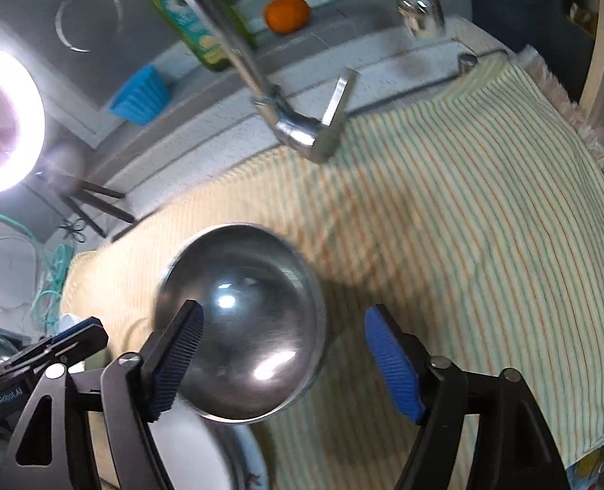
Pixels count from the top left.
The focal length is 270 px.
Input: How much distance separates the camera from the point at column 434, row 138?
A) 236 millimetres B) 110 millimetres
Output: A
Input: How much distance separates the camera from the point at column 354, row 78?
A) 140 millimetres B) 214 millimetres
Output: B
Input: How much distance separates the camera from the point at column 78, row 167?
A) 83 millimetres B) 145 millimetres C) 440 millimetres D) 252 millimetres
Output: C
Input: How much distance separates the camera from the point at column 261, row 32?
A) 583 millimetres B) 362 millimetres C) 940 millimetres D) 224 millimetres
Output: B
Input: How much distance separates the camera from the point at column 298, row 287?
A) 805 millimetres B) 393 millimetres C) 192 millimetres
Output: C
